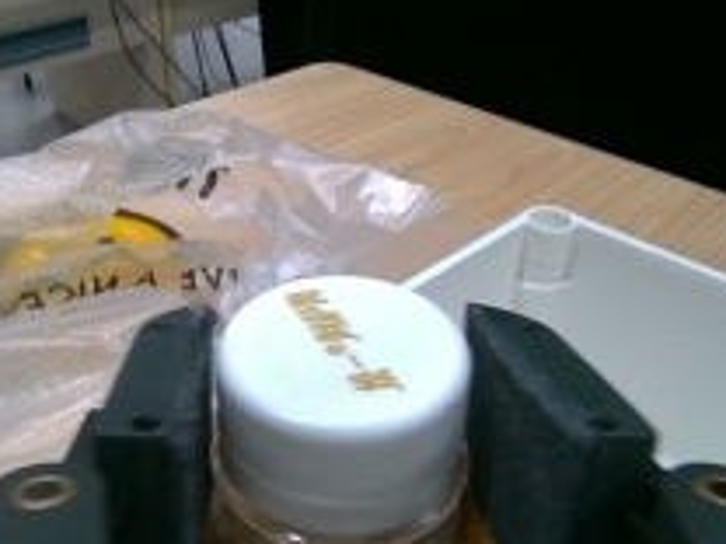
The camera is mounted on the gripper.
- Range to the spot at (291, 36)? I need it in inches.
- 61.2 in
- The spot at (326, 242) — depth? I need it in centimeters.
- 33.3 cm
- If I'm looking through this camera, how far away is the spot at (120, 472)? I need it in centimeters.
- 6.9 cm
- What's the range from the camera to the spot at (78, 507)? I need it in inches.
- 2.4 in
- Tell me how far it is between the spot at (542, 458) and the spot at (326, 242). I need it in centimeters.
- 26.1 cm
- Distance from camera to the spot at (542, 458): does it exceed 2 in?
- yes
